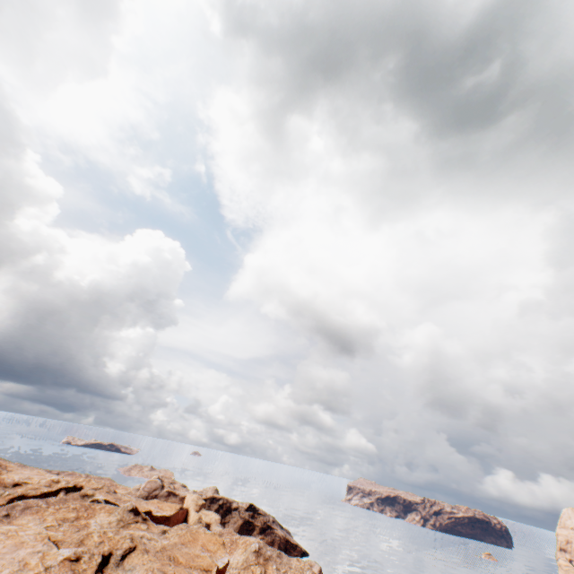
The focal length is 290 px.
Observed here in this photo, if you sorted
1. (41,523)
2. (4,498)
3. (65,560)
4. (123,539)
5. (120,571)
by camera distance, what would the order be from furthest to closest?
(4,498) > (41,523) > (123,539) > (120,571) > (65,560)

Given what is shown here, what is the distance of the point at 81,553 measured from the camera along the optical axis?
34469 millimetres

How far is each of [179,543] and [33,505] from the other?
2512cm

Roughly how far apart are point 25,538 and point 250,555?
41.1 meters

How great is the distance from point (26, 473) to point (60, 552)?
49.9 meters

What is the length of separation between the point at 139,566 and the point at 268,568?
3288 centimetres

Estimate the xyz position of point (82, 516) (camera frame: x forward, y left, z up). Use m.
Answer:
(49.94, 35.66, -39.87)

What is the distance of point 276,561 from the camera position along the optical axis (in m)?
58.6

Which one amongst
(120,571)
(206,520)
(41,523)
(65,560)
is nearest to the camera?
(65,560)

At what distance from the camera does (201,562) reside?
41.5 m

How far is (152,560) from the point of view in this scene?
121ft

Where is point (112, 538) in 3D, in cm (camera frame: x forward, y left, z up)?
(3919, 2382, -3435)

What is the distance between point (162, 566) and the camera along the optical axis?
3494 cm

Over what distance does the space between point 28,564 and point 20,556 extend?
77.8 inches

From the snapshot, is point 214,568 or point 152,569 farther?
point 214,568

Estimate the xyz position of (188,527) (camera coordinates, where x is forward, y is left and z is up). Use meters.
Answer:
(59.62, 20.40, -50.03)

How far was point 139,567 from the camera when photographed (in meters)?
35.8

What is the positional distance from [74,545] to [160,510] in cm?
3835

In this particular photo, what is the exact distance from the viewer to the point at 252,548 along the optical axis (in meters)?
59.5

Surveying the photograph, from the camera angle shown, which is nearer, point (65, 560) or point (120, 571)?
point (65, 560)

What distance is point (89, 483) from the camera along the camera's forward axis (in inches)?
2736

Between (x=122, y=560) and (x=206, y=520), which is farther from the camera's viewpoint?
(x=206, y=520)

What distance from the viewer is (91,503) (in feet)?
180
